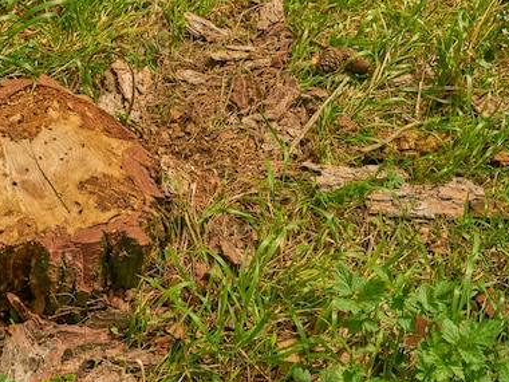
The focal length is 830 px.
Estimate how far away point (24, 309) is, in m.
2.63
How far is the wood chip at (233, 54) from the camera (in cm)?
367.6
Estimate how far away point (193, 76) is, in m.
3.55
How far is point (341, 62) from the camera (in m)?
3.64
